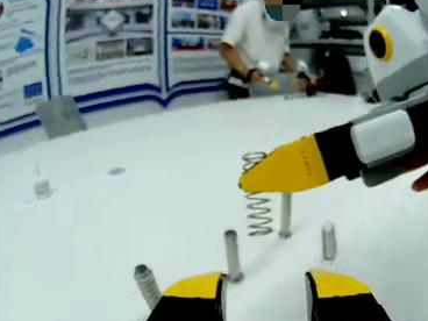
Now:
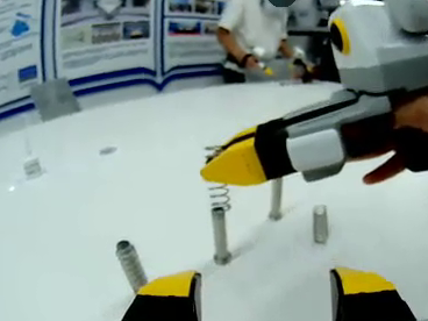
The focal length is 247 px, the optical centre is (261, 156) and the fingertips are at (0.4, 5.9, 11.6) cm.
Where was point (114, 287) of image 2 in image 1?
[130, 309]
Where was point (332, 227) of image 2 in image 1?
[339, 244]
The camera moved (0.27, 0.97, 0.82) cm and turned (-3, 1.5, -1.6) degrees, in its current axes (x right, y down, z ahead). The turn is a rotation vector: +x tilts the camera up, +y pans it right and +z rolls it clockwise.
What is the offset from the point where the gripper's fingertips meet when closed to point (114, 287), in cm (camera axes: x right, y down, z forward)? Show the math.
Same point in image 1: (130, 309)
Lens distortion: too large to triangulate
Depth ≈ 16.8 cm
Right of the camera ≈ -13.0 cm
Down from the camera ≈ 11.6 cm
From the fingertips = (right, down, depth) − fingertips = (-13.0, 11.6, 16.8) − (0.4, 5.9, 11.6) = (-13.4, 5.7, 5.2) cm
Would the fingertips close on that exact spot? no
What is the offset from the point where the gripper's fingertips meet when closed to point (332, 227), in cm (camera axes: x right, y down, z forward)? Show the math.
Same point in image 1: (339, 244)
Lens distortion: too large to triangulate
Depth ≈ 26.4 cm
Right of the camera ≈ 8.0 cm
Down from the camera ≈ 8.0 cm
From the fingertips = (right, down, depth) − fingertips = (8.0, 8.0, 26.4) − (0.4, 5.9, 11.6) = (7.6, 2.1, 14.8) cm
Would the fingertips close on that exact spot? no
